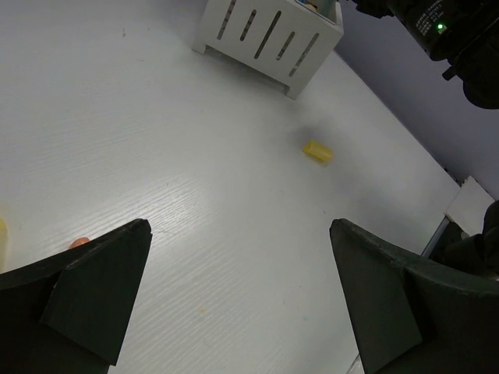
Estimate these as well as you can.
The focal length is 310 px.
How far must the end effector move forward until its tips are level with the white slatted box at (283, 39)? 14.4in.
How far must the end effector move forward until its tips are level with the yellow marker at (314, 148)? 9.8in.
For the yellow marker at (314, 148), what's the left/right correction for the gripper? Should be 3.9in to the right.
For the next grasp on the white slatted box, shift left or shift right? I'd say right.
